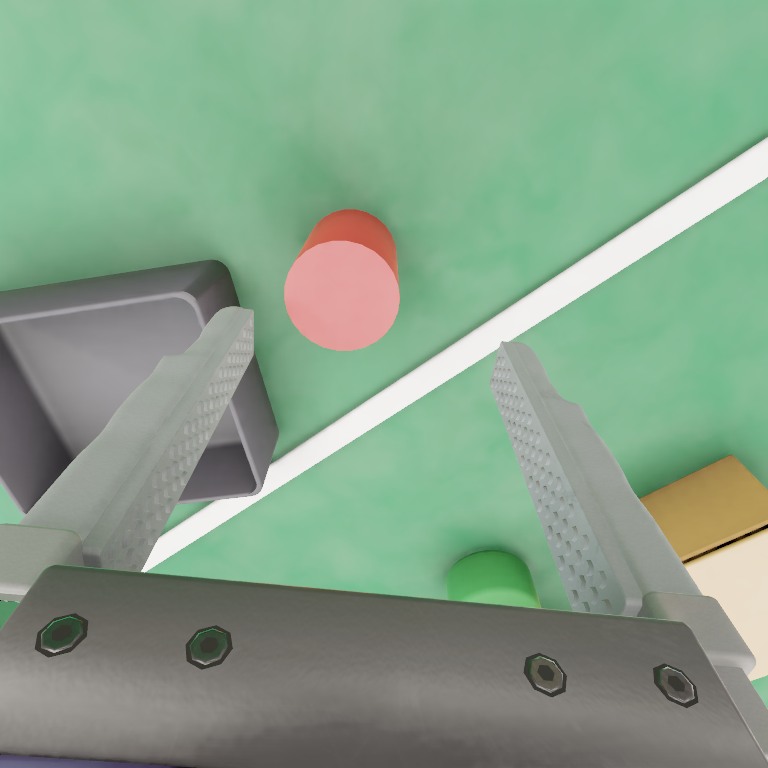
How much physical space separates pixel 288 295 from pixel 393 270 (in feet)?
0.134

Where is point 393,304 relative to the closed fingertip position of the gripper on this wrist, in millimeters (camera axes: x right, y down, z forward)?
(6, -18, 24)

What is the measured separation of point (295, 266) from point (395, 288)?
3.8cm

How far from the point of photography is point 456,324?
0.854 ft

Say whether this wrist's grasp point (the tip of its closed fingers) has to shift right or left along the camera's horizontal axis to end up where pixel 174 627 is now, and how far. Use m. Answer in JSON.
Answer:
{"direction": "left", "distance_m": 0.020}

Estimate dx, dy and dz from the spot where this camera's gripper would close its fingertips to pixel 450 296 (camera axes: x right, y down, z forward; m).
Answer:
(0.036, -0.032, 0.085)

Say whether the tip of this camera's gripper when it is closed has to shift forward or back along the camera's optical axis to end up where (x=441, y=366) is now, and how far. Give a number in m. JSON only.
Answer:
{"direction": "forward", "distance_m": 0.099}

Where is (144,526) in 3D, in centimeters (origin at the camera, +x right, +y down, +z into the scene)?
(-4.2, 2.5, 8.8)

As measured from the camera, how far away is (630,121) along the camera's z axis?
214mm

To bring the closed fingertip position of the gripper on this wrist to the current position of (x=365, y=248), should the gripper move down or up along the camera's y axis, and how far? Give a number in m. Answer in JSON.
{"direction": "up", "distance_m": 0.037}

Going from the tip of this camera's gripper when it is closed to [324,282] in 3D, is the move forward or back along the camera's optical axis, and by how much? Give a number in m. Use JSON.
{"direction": "forward", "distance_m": 0.020}

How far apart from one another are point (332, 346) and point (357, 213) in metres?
0.067

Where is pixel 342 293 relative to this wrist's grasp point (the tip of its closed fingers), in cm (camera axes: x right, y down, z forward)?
(-1.3, -2.2, 2.2)

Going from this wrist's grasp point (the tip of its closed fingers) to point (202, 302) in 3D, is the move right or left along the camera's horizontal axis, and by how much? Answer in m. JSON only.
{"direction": "left", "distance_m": 0.072}

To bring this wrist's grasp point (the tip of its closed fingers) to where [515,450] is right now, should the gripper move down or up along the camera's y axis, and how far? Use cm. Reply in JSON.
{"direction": "down", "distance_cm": 3.1}

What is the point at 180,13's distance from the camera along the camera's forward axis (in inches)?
7.71

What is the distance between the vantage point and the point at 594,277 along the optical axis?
0.243 metres

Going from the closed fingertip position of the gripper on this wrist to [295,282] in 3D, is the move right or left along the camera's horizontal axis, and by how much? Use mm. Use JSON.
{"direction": "left", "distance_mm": 31}

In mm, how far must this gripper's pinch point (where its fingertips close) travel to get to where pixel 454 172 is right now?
106

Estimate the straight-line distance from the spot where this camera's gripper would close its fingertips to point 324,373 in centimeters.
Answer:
11.1
